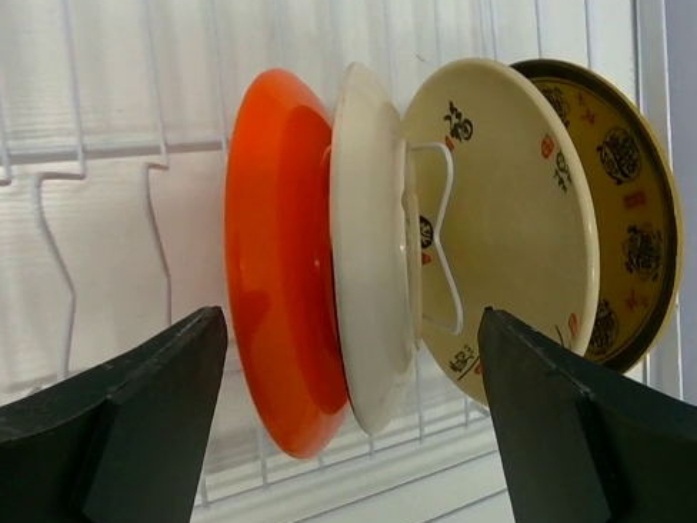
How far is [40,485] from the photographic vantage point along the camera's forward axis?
0.212ft

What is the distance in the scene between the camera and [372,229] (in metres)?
0.174

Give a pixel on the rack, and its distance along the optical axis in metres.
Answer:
[42,159], 0.244 metres

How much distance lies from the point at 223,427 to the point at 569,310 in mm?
179

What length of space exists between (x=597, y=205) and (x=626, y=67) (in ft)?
0.686

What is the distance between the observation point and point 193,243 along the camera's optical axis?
0.899ft

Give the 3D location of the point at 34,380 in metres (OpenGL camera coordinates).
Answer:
(-0.139, -0.053, -0.250)

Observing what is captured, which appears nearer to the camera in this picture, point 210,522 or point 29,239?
point 29,239

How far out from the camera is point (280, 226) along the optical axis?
0.172 meters

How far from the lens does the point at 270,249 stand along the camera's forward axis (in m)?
0.171

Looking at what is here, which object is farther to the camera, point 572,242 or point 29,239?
point 29,239

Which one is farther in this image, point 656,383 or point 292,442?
point 656,383

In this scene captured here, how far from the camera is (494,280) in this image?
24.5 centimetres

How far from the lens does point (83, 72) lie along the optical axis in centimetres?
24.7

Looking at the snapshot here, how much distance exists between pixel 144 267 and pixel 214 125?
0.252ft

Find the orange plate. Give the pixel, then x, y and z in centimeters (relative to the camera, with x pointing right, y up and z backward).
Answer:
[276,260], at (-2.2, 0.0, -17.1)

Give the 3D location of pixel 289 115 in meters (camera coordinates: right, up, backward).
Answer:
(-0.020, 0.048, -0.184)

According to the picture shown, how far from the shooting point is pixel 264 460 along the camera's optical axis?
29.8cm

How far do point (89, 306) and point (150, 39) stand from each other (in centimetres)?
12.7
